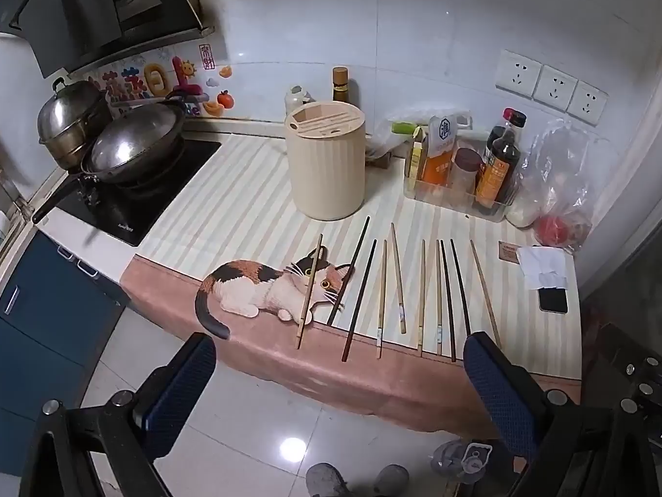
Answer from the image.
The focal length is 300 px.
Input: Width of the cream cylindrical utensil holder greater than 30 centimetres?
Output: no
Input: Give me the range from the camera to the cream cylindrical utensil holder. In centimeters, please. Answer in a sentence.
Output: Seen from the camera, the cream cylindrical utensil holder lies at a depth of 49.6 centimetres.
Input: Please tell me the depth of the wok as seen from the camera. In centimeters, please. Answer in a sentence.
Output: The range from the camera to the wok is 60.7 centimetres.
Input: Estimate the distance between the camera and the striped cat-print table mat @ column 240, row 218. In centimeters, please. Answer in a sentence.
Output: The distance between the lens and the striped cat-print table mat is 62.3 centimetres.
